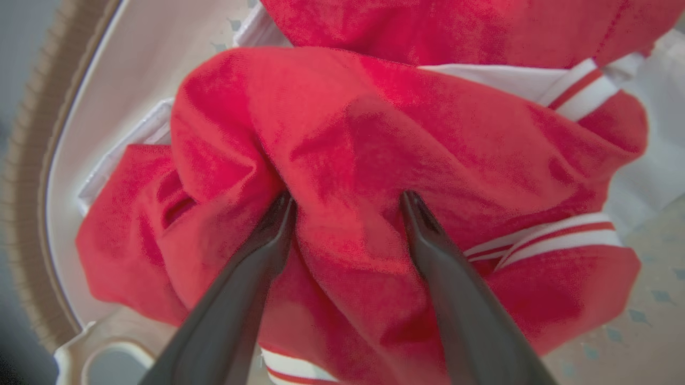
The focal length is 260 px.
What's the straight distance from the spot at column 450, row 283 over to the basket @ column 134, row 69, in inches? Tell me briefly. Roughly 5.1 inches in a straight line.
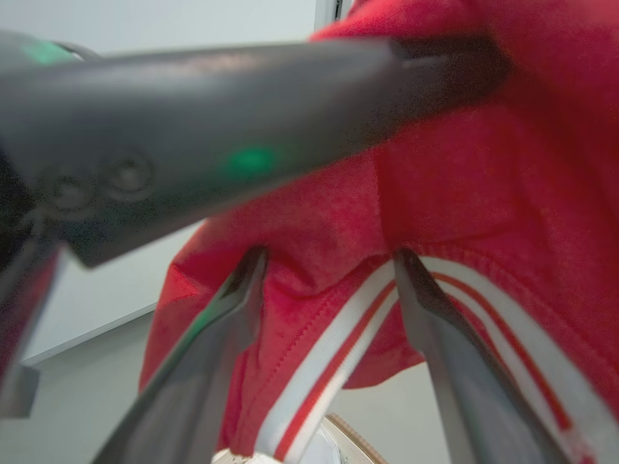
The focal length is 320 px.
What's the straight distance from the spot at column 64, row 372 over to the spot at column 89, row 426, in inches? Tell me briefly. Roughly 5.0 inches in a straight line.
